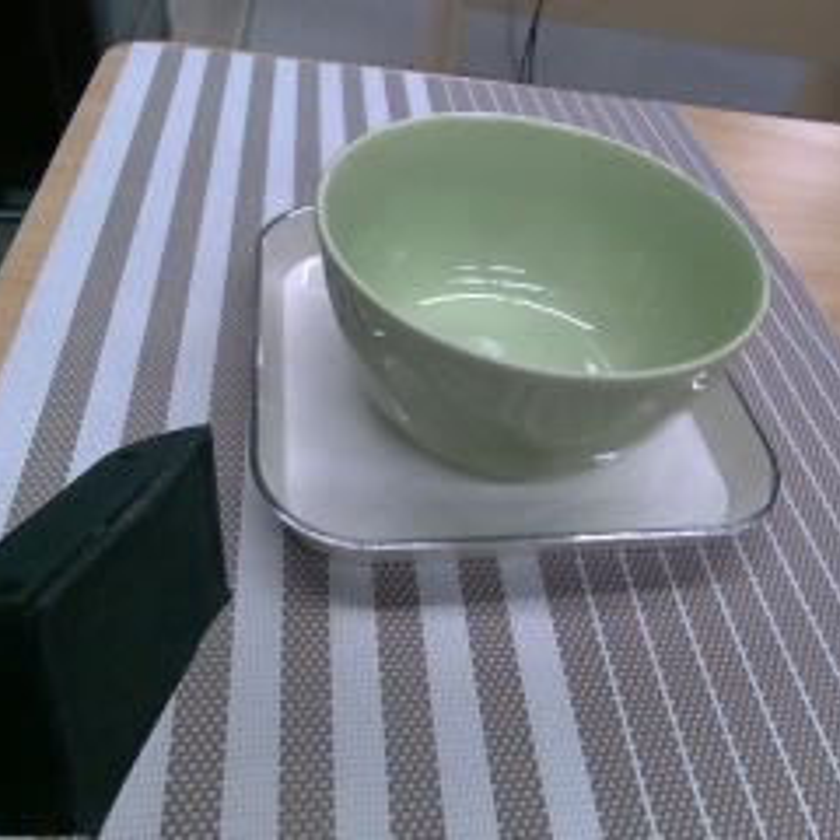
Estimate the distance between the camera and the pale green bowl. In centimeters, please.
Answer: 26.3cm or so.
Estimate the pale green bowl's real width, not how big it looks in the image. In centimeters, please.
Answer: My estimate is 11.0cm.
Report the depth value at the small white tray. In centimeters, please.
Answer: Depth: 21.1cm.
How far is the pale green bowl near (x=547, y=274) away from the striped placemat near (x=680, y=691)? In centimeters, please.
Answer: Close to 14.2cm.
